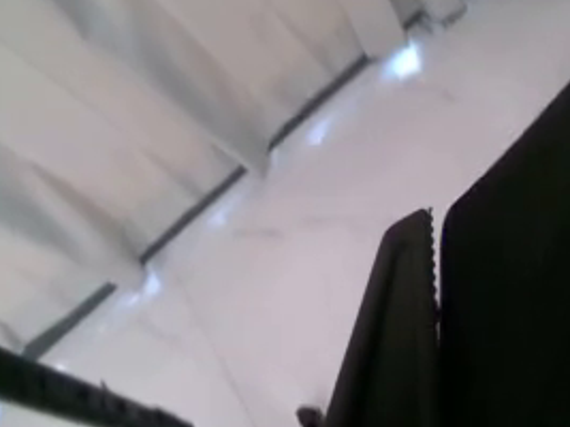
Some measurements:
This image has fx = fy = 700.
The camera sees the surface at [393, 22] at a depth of 1.5 m.
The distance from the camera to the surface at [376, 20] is 1.5 m.
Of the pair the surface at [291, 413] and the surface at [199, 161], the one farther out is the surface at [199, 161].
